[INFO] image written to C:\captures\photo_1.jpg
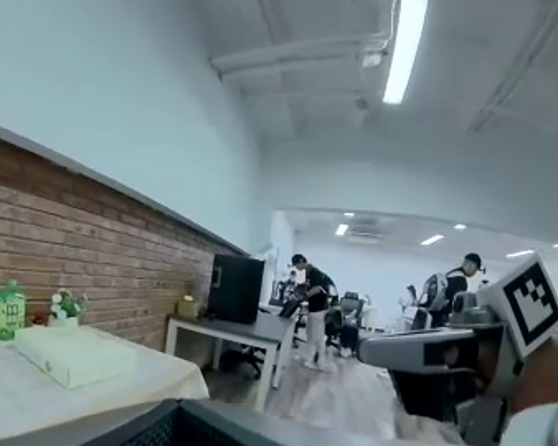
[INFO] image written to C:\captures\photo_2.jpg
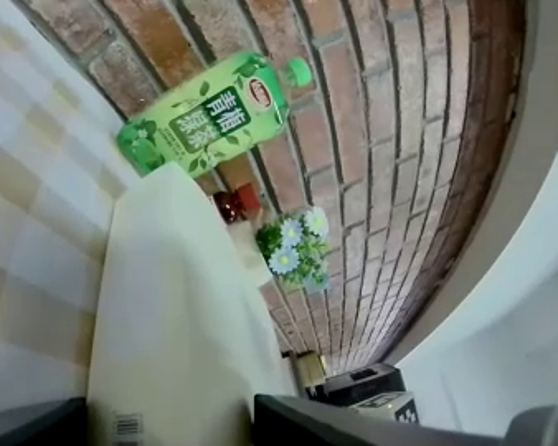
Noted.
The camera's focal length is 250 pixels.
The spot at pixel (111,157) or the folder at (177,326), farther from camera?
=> spot at pixel (111,157)
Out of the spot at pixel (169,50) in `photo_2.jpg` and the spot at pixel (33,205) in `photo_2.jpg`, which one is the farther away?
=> spot at pixel (169,50) in `photo_2.jpg`
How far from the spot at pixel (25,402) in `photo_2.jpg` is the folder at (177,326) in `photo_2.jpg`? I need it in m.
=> 0.07
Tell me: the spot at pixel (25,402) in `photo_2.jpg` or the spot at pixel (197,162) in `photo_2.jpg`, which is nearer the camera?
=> spot at pixel (25,402) in `photo_2.jpg`
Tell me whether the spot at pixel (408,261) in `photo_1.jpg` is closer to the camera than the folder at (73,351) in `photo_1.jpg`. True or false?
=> False
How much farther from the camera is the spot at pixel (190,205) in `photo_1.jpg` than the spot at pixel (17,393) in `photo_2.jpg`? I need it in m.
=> 1.58
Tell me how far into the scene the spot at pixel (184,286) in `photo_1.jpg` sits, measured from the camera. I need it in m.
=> 1.80
